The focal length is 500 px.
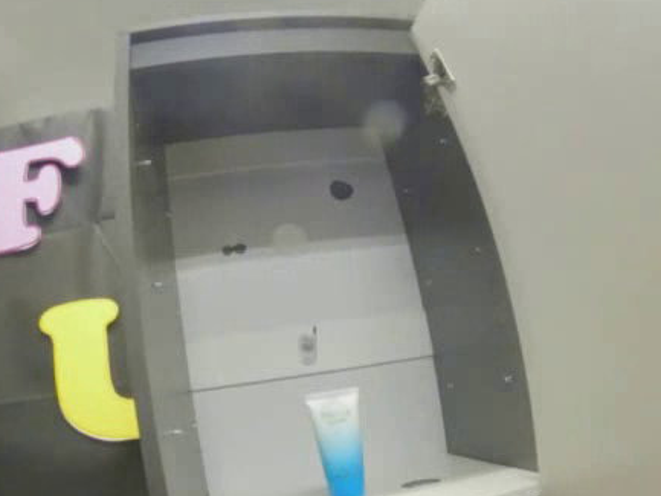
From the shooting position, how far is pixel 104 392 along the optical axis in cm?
86.8

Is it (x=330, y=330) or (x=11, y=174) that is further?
(x=11, y=174)

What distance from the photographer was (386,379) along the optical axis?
2.334 feet

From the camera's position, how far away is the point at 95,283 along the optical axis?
3.245ft

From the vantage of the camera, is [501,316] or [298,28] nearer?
[501,316]

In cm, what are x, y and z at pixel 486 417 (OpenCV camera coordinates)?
(20.4, 23.2, 56.2)

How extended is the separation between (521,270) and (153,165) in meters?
0.48

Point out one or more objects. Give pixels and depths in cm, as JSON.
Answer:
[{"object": "white-and-blue tube", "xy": [341, 457], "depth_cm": 42.6}, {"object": "grey cabinet", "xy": [154, 418], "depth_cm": 36.3}]

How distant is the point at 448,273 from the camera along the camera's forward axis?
66.0 cm

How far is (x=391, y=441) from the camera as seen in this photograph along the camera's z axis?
2.200 ft

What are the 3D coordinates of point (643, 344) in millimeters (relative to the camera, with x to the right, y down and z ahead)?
(236, 64, 306)

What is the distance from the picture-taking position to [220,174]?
2.711ft

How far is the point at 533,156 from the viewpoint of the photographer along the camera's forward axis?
43.2 cm

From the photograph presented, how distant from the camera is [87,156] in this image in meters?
1.16

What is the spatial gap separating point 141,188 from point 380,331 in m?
0.43

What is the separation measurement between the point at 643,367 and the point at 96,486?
965mm

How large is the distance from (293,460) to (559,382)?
412 millimetres
